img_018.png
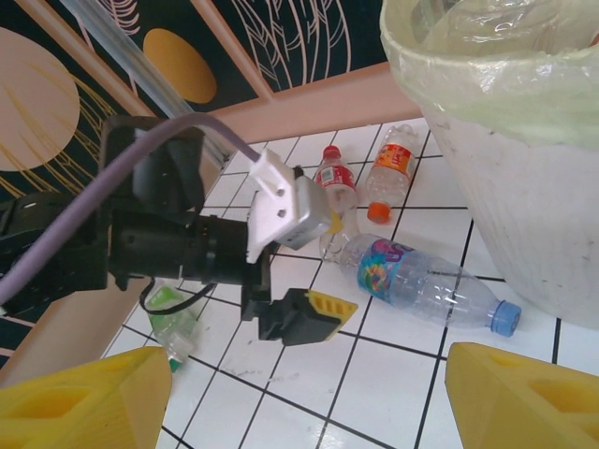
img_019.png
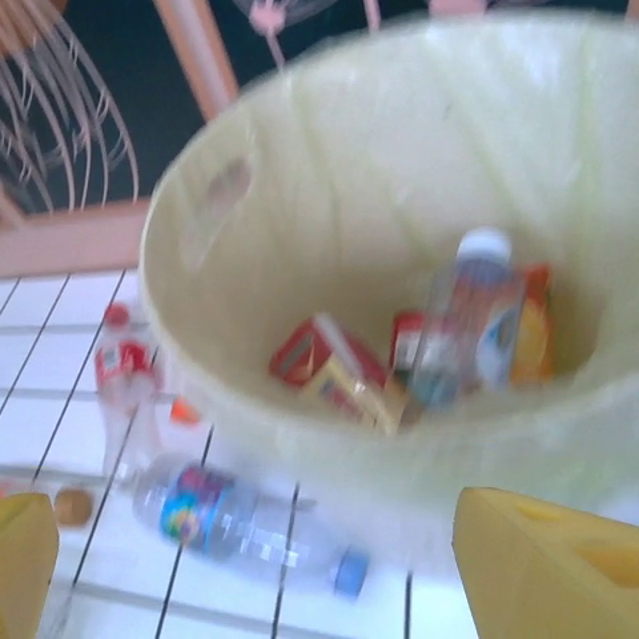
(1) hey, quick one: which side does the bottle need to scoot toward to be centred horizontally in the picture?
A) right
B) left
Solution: A
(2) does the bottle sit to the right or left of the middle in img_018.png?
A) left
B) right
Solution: B
